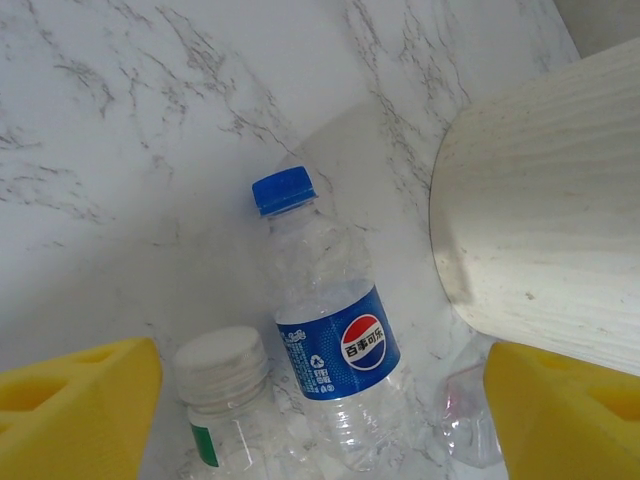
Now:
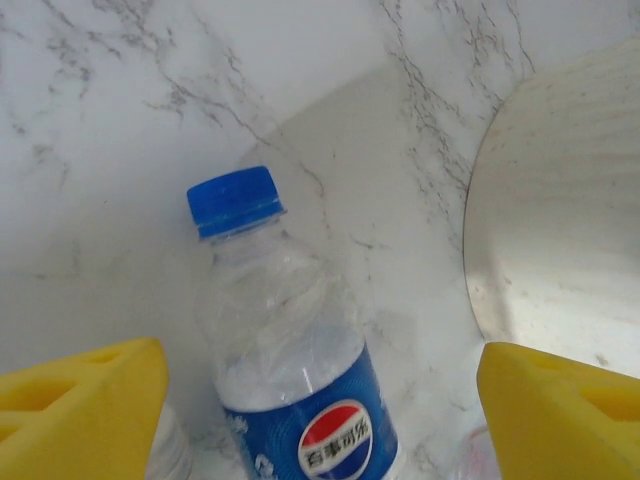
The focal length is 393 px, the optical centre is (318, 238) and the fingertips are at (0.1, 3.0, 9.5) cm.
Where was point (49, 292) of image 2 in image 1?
[161, 255]
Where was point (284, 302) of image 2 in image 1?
[326, 249]
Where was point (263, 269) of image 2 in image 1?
[307, 232]
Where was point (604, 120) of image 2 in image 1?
[516, 134]
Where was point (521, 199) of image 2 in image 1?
[468, 190]
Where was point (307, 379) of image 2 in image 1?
[343, 299]
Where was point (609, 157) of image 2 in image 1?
[521, 157]
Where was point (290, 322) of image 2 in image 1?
[328, 265]
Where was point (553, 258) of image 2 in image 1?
[492, 228]
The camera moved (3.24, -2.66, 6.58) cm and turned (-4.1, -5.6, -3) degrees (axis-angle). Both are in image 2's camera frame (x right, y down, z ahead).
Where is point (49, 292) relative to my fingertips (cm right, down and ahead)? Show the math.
Same point in image 1: (161, 255)
Lens distortion: small
Without the rotation = (161, 255) rotated by (4.1, 5.6, 3) degrees = (204, 220)
Shift in x = 204 - 49 = 155 px
Pixels from centre = 204 - 318 = -114 px
Depth = (focal length * move right - pixels from centre * move ahead) / shift = (393 * 3.24 - (-114) * 6.58) / 155 = (1273.32 - (-750.12)) / 155 = 2023.44 / 155 = 13.1 cm
Right of the camera = (x - centre x) * depth / focal length = (49 - 318) * 13.1 / 393 = -9.0 cm
Down from the camera = (y - centre y) * depth / focal length = (292 - 238) * 13.1 / 393 = 1.8 cm
From the fingertips = (right, down, depth) - fingertips = (-9.0, 1.8, 13.1) - (0.1, 3.0, 9.5) = (-9.1, -1.2, 3.6) cm
Between the fingers? no
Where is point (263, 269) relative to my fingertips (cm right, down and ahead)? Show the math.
Same point in image 1: (307, 232)
Lens distortion: small
Without the rotation = (307, 232) rotated by (4.1, 5.6, 3) degrees = (347, 204)
Shift in x = 347 - 263 = 84 px
Pixels from centre = 347 - 318 = 29 px
Depth = (focal length * move right - pixels from centre * move ahead) / shift = (393 * 3.24 - 29 * 6.58) / 84 = (1273.32 - 190.82) / 84 = 1082.5 / 84 = 12.9 cm
Right of the camera = (x - centre x) * depth / focal length = (263 - 318) * 12.9 / 393 = -1.8 cm
Down from the camera = (y - centre y) * depth / focal length = (269 - 238) * 12.9 / 393 = 1.0 cm
From the fingertips = (right, down, depth) - fingertips = (-1.8, 1.0, 12.9) - (0.1, 3.0, 9.5) = (-1.9, -2.0, 3.4) cm
Between the fingers? no
